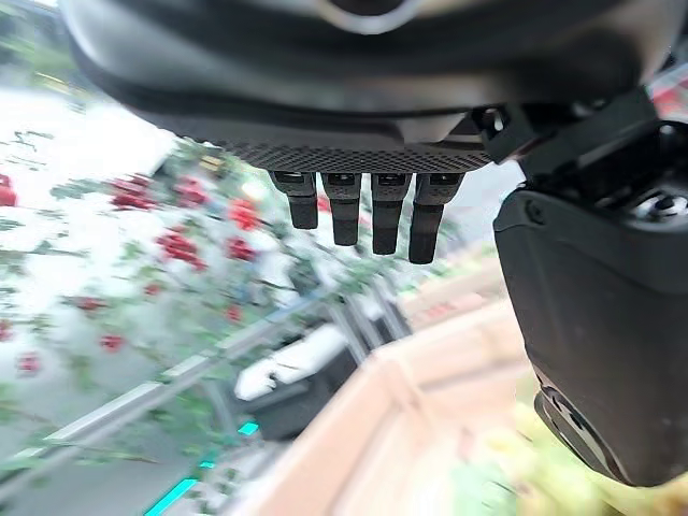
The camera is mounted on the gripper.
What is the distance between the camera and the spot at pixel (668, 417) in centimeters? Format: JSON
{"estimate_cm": 6.9}
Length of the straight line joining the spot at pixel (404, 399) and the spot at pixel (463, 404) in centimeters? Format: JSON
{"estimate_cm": 7.1}
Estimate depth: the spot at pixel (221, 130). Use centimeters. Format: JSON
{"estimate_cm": 6.3}
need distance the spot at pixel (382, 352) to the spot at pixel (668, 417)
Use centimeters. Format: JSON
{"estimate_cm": 36.8}
